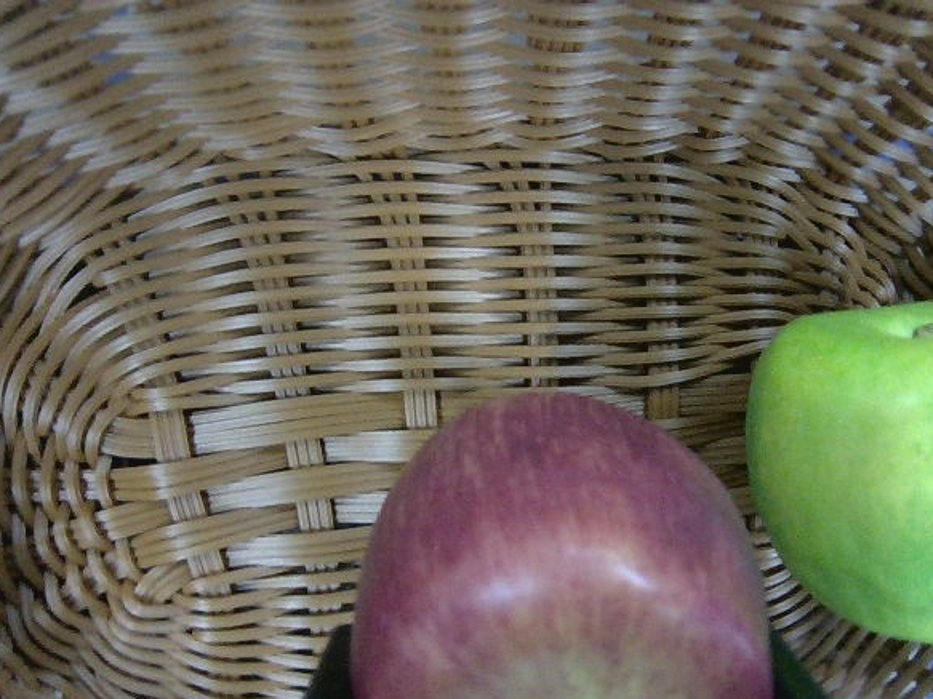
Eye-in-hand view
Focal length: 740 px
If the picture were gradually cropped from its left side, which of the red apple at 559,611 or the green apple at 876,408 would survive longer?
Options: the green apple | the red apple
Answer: the green apple
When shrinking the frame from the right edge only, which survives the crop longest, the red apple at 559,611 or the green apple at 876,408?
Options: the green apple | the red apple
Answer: the red apple
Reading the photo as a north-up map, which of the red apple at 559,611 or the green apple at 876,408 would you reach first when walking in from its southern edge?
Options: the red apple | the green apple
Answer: the red apple
